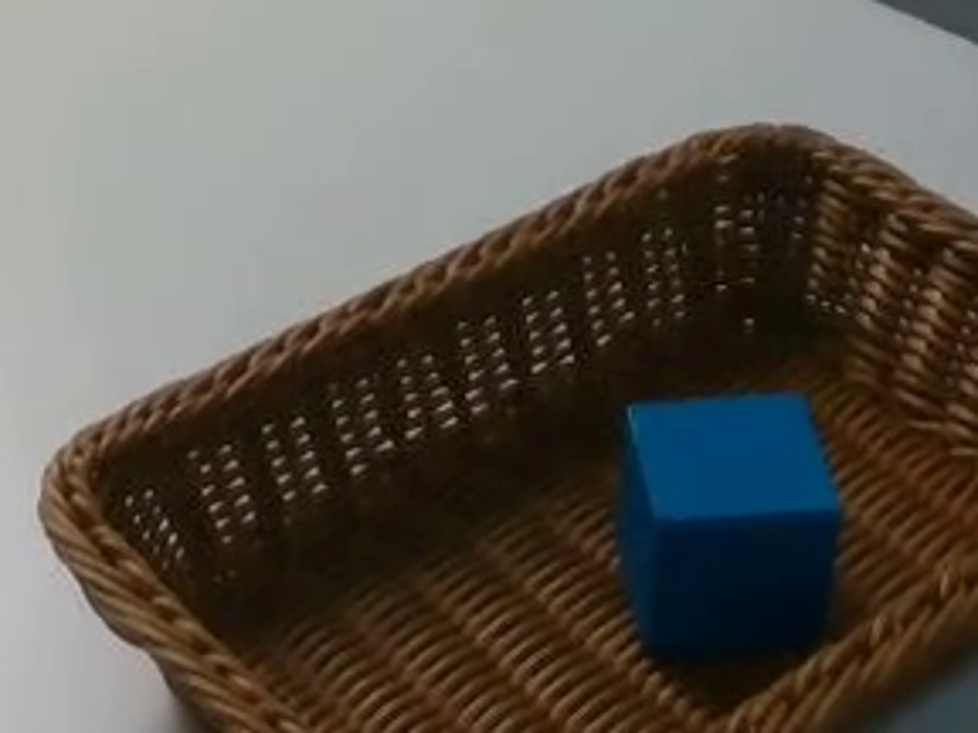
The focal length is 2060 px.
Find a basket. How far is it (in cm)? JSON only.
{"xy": [348, 527], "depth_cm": 59.9}
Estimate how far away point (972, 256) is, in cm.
61.3
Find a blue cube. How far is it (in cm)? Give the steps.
Pixel: (725, 503)
Edge pixels: (720, 397), (738, 654)
Apparent size = √((738 − 720)² + (654 − 397)²) = 258 px
Physical size ≈ 7.0 cm
Depth = focal length × physical size ÷ apparent size = 2060 × 7.0 ÷ 258 = 55.9 cm
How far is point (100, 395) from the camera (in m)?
0.66
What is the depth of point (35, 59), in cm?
80.6
